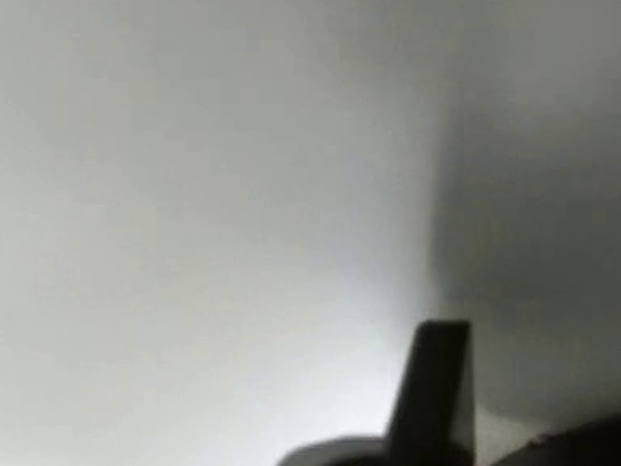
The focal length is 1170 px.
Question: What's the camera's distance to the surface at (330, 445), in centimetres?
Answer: 13

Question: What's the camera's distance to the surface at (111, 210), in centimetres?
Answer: 15

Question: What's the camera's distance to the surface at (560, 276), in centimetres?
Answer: 14

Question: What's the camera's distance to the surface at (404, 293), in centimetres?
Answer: 16

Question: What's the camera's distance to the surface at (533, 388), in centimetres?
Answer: 17

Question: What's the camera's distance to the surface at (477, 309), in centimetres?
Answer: 16

